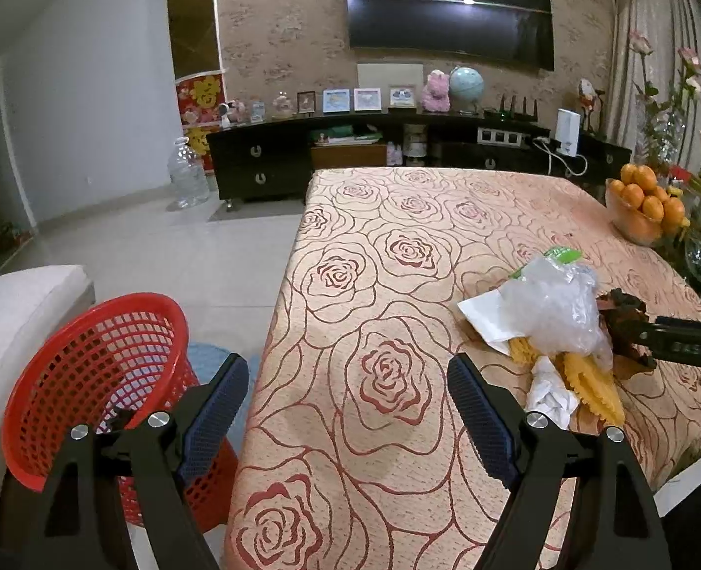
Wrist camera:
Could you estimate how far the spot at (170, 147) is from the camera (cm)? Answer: 168.0 centimetres
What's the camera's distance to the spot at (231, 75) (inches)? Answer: 55.7 inches
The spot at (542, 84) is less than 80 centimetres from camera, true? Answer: no
